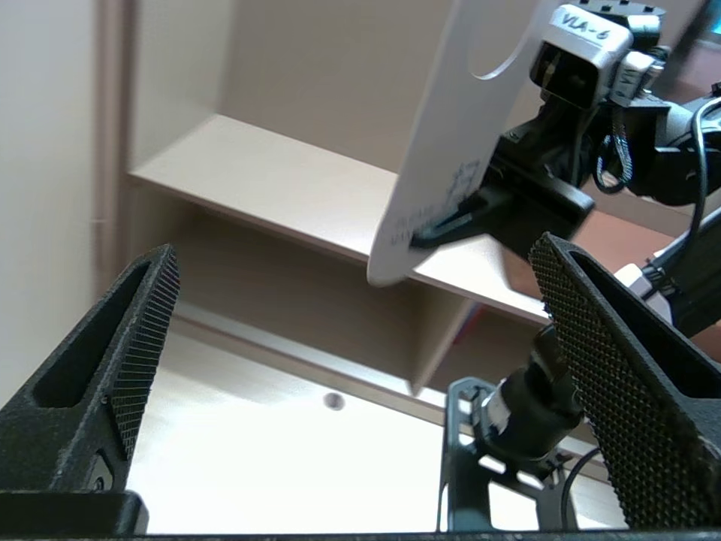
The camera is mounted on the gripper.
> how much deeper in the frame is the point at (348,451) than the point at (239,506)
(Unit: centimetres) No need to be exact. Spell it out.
Nineteen centimetres.
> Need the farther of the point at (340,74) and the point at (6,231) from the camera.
The point at (340,74).
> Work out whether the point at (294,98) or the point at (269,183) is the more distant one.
The point at (294,98).
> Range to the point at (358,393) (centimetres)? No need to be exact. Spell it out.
One hundred twenty-seven centimetres.
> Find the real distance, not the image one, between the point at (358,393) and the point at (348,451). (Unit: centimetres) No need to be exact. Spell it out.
Seventeen centimetres.
